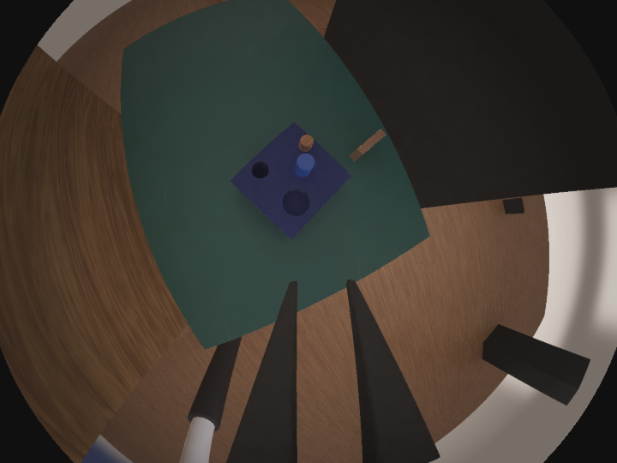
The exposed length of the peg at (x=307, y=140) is 0.9 inches.
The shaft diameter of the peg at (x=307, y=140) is 0.8 inches.
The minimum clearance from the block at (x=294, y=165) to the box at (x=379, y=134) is 2.0 inches.
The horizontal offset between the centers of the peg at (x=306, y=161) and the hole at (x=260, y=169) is 2.6 inches.
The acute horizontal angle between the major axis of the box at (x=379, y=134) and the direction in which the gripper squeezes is 42°.
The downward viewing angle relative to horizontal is 81°.
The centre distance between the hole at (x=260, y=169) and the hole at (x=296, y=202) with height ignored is 3.0 inches.
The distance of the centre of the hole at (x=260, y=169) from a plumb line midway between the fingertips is 5.6 inches.
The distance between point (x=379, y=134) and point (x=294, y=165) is 7.1 inches.
